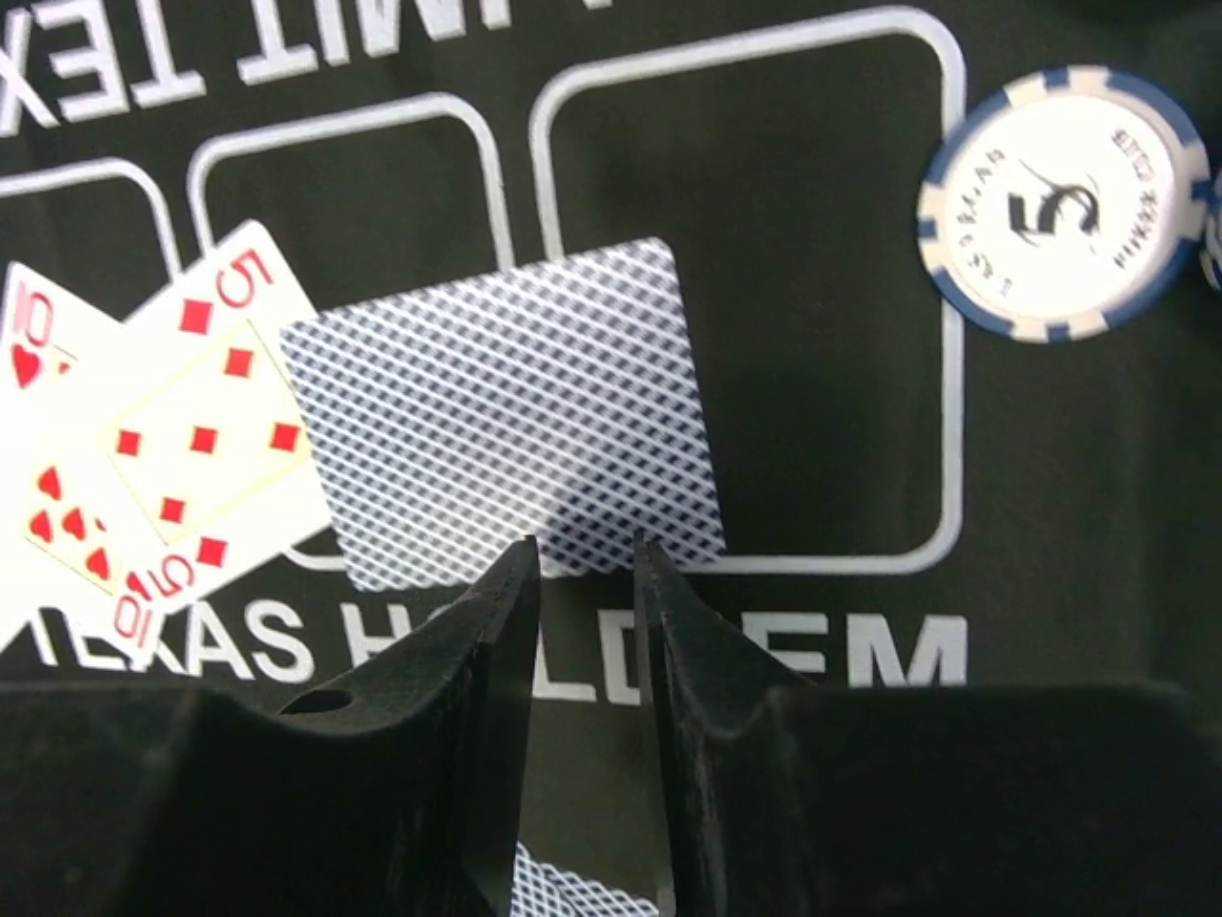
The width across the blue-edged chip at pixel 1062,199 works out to 4.0 cm.
